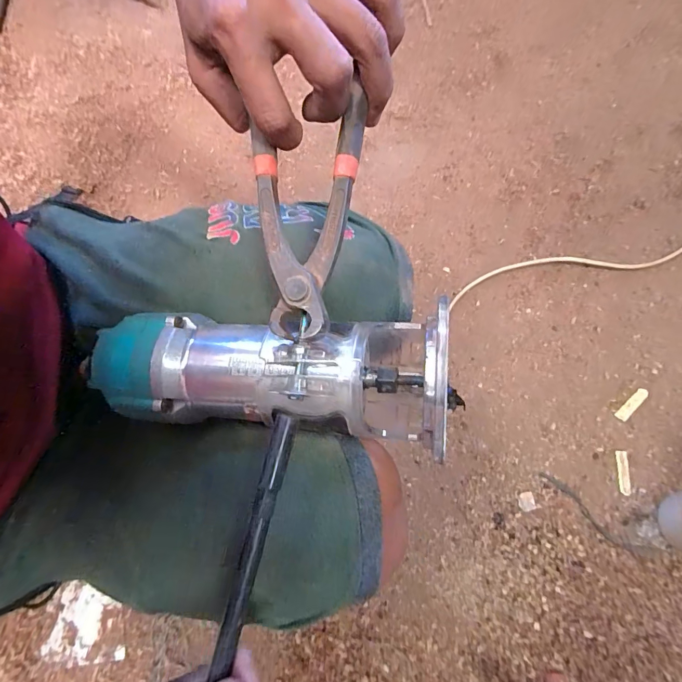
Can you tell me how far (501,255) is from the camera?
25.53 inches

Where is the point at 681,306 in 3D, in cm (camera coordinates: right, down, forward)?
(54.5, -5.4, 63.3)

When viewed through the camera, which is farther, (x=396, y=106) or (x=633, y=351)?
(x=396, y=106)

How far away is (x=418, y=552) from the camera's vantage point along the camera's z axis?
1.906ft

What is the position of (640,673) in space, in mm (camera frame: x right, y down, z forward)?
(371, 413, 492)

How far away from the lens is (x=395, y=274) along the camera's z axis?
0.284 metres

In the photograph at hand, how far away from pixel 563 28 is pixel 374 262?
81.0 cm

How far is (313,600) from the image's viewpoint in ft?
0.742

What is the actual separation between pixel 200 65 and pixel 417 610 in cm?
66.8

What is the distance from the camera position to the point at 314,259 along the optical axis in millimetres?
216

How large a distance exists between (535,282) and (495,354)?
0.136m

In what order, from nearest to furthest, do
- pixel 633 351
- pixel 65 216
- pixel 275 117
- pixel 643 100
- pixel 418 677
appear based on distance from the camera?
1. pixel 275 117
2. pixel 65 216
3. pixel 418 677
4. pixel 633 351
5. pixel 643 100

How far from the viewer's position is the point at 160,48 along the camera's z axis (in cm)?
76.0

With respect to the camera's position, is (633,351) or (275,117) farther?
(633,351)

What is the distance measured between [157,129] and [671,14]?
3.258ft

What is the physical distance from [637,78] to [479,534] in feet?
2.755

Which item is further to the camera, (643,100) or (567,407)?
(643,100)

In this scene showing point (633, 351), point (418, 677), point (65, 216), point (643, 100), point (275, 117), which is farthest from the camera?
point (643, 100)

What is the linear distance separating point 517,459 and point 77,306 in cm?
58.7

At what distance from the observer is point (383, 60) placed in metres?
0.199

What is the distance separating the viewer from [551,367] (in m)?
0.616

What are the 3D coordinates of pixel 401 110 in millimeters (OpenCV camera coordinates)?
(107, -409, 704)

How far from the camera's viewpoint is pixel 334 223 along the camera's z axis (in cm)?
21.7
